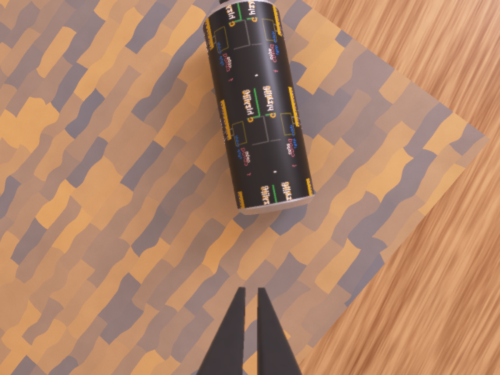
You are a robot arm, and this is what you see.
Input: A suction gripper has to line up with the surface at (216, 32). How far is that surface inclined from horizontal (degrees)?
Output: 36 degrees
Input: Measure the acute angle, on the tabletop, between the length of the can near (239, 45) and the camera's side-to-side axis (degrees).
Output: 79 degrees
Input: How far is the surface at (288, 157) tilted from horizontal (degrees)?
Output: 32 degrees
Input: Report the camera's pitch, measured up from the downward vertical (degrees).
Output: 6 degrees
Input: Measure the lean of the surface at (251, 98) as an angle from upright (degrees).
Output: 88 degrees
